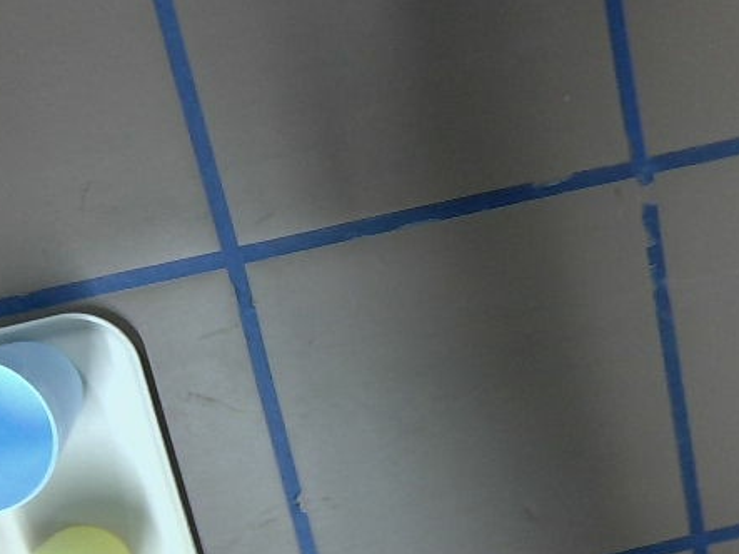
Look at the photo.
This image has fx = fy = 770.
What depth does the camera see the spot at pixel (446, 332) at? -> roughly 45.5 cm
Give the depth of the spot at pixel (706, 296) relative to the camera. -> roughly 46.6 cm
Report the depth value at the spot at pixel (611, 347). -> roughly 46.5 cm
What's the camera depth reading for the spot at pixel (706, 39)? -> roughly 44.5 cm
